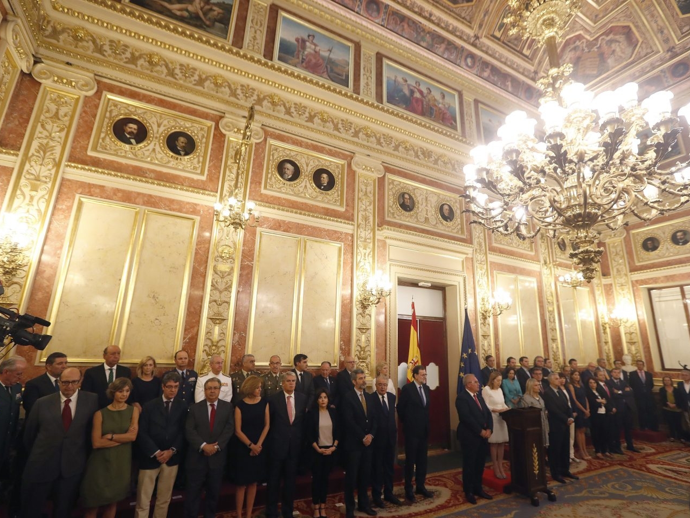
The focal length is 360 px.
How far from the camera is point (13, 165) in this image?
4.78 m

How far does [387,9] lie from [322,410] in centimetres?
752

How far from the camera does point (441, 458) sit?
639 cm

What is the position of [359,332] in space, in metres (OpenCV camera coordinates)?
(0.26, 1.30, 6.39)

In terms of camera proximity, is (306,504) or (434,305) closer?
(306,504)

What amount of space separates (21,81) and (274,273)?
4267 mm

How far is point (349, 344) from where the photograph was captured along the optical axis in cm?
629

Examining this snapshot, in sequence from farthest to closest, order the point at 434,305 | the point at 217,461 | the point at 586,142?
the point at 434,305 > the point at 586,142 > the point at 217,461

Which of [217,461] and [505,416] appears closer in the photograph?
[217,461]

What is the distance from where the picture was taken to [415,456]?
4708 mm

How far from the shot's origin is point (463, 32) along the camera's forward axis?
777 centimetres

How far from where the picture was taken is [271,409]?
4054 millimetres

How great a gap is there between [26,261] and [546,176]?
660 cm

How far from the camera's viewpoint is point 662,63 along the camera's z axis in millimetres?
8220

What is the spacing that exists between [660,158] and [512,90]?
6551mm

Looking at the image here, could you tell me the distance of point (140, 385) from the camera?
423 cm

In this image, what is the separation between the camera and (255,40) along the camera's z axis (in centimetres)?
658

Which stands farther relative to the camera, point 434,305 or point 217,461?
point 434,305

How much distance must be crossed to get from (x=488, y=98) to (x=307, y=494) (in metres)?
9.41

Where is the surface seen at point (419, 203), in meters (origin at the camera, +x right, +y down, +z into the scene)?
(1.61, -1.20, 7.76)

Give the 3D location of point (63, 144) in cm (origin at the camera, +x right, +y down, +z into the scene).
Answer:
(-384, -156, 507)

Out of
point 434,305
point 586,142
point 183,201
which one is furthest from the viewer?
point 434,305

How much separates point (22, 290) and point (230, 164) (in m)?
3.23
